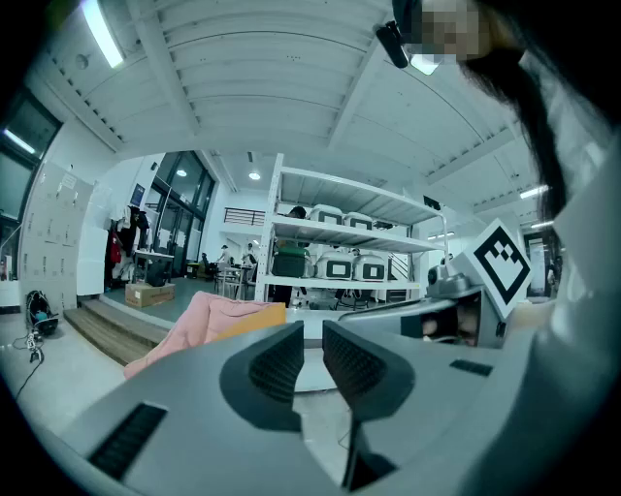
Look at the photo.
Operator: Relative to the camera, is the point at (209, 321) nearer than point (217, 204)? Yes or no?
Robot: yes
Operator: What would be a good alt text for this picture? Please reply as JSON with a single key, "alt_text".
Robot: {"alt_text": "Fisheye view past a gripper's dark jaws into a bright white workshop with a metal shelving unit, pink fabric and a black-and-white marker"}
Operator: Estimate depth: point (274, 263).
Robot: about 3.7 feet
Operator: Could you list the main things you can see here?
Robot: A dark-tipped gripper, pink and orange-yellow fabric, a white shelving unit with cases on it, a cardboard box, wooden steps, hanging clothes and a black-and-white square marker are in view.
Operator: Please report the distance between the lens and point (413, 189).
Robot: about 6.4 feet
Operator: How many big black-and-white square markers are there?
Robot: Just one
